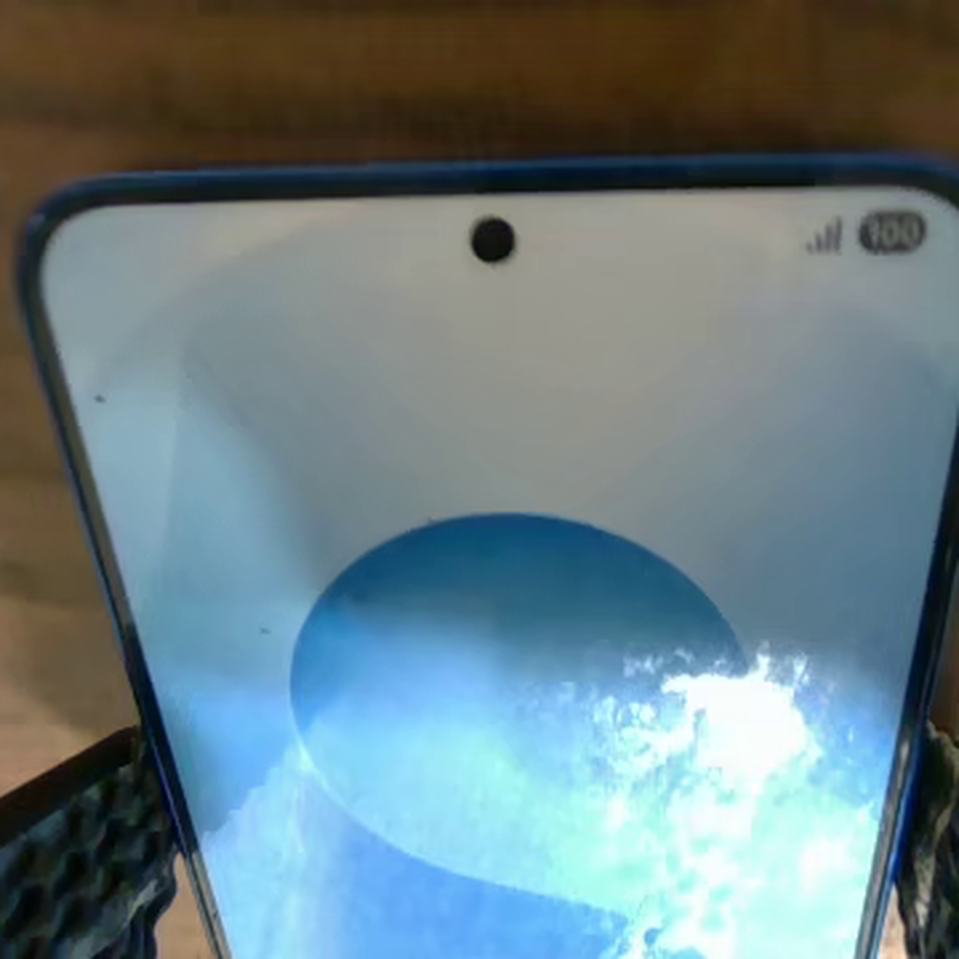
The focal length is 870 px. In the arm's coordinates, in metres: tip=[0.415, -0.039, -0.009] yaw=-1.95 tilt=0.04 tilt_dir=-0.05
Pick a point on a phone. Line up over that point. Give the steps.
Phone: pixel (523, 422)
Where the gripper would land: (535, 787)
Gap right in the image ≈ 0.000 m
Gap up in the image ≈ 0.045 m
Image right, in the arm's axes = (cos(yaw), sin(yaw)) = (cos(-1.95), sin(-1.95)) = (-0.370, -0.929)
Image up, in the arm's axes = (-sin(yaw), cos(yaw)) = (0.929, -0.370)
Move = gap right × image right + gap up × image up = 0.000 × (-0.370, -0.929) + 0.045 × (0.929, -0.370) = (0.042, -0.017) m
Goal = tip + move = (0.415, -0.039) + (0.042, -0.017) = (0.457, -0.056) m
Length of the move = √(0.042² + (-0.017)²) = 0.045 m
Lined up to begin with (within 0.02 m)? 0.045 ≥ 0.02, so no
